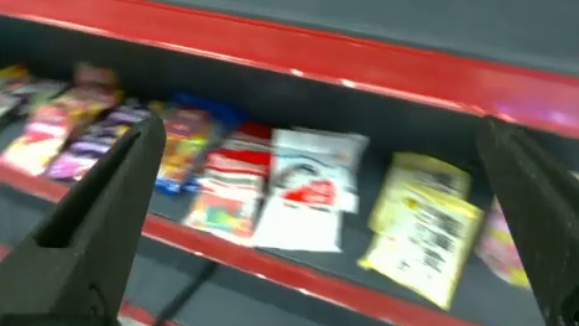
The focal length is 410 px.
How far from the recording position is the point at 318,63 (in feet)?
1.122

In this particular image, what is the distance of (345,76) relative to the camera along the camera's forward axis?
1.110 feet

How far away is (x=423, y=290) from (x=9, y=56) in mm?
1162

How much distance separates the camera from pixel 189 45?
1.247ft

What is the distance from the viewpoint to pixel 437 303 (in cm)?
60.1

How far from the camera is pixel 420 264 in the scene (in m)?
0.628

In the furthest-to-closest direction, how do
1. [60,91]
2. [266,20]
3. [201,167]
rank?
[60,91] → [201,167] → [266,20]

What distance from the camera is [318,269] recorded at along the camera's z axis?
0.651m

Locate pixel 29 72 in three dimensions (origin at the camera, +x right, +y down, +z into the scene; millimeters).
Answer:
(-679, -236, 1054)

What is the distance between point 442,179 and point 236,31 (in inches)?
20.53

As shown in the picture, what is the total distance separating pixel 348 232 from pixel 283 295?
0.422m

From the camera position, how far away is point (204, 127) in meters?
0.821

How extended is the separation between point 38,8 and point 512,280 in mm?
727

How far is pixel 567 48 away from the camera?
0.309 m

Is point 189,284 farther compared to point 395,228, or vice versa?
point 189,284

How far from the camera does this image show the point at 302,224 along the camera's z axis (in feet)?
2.238

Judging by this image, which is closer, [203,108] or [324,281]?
[324,281]

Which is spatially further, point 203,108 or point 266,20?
point 203,108

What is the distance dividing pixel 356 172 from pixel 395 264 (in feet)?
0.674

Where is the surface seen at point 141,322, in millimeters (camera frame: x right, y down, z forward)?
(-366, 398, 1034)

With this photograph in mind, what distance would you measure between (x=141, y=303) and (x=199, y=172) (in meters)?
0.474

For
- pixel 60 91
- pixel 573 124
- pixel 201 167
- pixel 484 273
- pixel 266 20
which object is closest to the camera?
pixel 573 124

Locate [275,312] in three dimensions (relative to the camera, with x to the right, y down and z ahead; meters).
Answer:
(-0.033, 0.365, 1.011)
